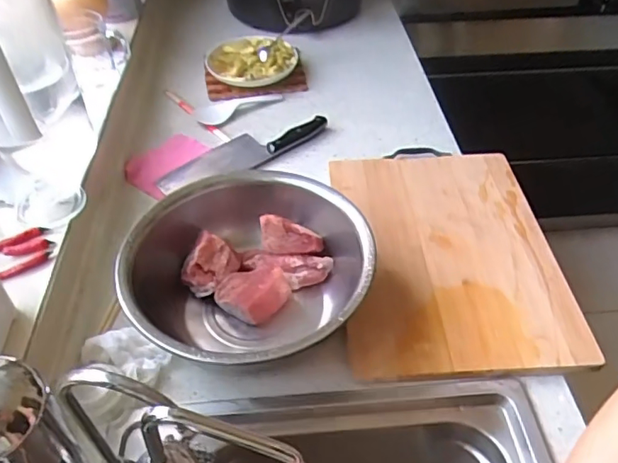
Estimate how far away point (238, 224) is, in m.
0.567
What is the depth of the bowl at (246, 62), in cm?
102.4
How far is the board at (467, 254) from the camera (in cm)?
71.3
